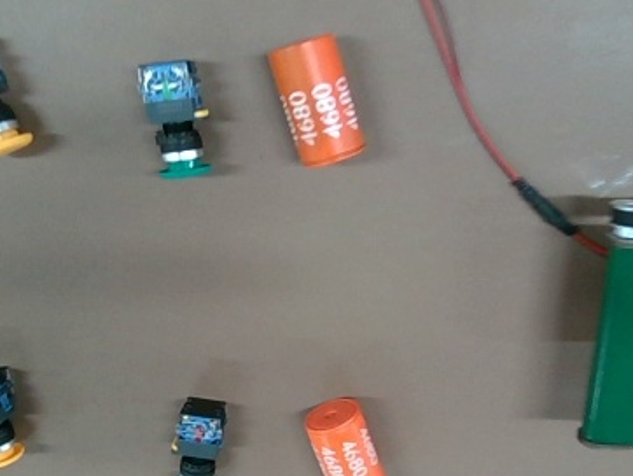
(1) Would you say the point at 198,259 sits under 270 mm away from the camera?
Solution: No.
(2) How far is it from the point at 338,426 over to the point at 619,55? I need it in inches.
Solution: The distance is about 13.2 in.
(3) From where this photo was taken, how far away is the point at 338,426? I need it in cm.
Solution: About 51.5 cm.
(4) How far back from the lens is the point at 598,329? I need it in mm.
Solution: About 460 mm.
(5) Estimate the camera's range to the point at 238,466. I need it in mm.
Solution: 578 mm or so.
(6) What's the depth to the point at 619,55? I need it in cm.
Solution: 46.5 cm or so.
